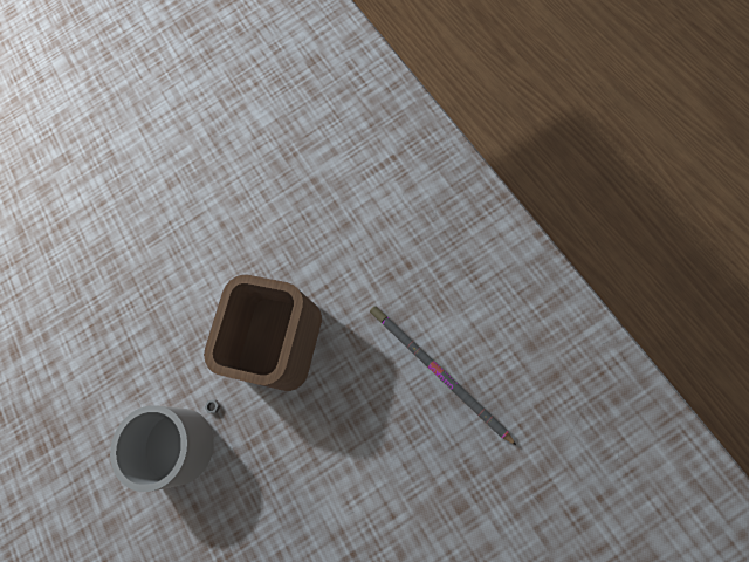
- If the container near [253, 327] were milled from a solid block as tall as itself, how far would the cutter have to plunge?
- 4.7 centimeters
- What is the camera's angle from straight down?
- 18 deg
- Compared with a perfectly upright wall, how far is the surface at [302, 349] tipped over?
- 0 deg
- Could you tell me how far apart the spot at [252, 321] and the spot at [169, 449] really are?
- 11.4 centimeters
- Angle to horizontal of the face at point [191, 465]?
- 90 deg
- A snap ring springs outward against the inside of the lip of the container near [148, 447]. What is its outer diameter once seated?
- 4.9 centimeters
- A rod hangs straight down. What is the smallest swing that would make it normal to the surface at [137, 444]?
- 90 deg
